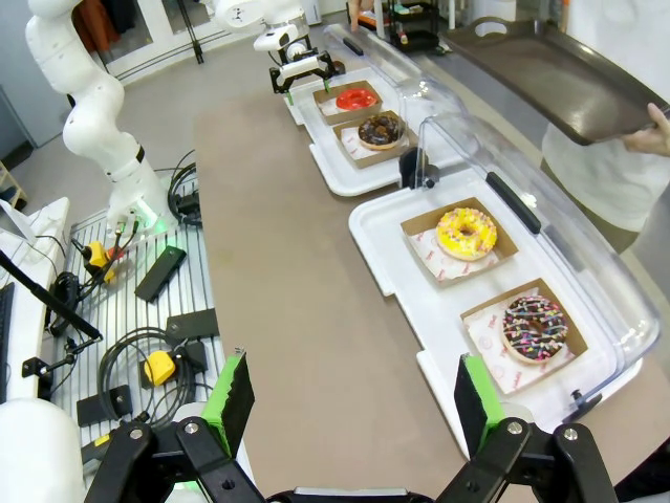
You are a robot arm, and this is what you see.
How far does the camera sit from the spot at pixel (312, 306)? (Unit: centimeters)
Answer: That's 56.8 cm.
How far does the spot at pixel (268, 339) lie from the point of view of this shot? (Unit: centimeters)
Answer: It's roughly 54.5 cm from the lens.
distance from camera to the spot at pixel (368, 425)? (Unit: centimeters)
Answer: The depth is 44.7 cm.
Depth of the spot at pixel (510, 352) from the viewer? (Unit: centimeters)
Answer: The depth is 44.7 cm.
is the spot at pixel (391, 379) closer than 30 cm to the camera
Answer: no
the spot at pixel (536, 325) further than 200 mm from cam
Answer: yes
